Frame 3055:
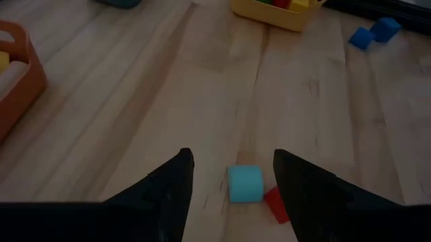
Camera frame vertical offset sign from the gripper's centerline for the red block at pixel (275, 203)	Down
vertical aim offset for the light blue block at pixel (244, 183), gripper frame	Down by 6.2 centimeters
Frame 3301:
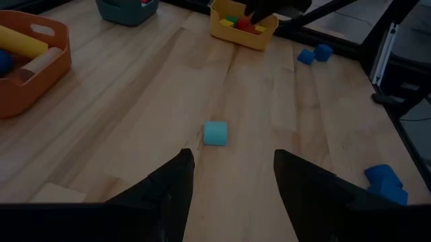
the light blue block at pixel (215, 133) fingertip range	17.2 centimeters
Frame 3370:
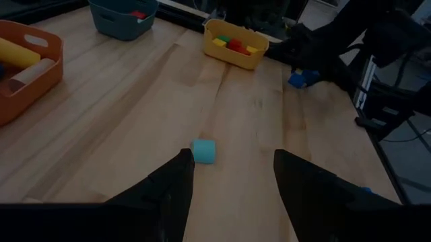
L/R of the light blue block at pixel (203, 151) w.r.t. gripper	Left
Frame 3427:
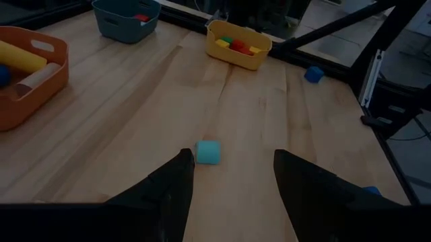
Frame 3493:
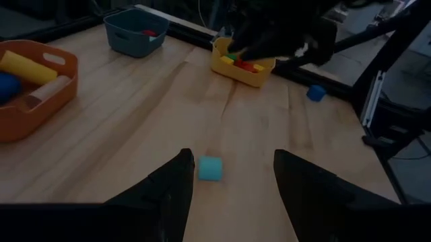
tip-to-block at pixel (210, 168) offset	Left by 2.0 centimeters / down by 10.2 centimeters / forward by 15.6 centimeters
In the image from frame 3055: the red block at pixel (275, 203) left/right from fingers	Right by 4.2 centimeters
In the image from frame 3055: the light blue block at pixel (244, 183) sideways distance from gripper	Right by 1.4 centimeters
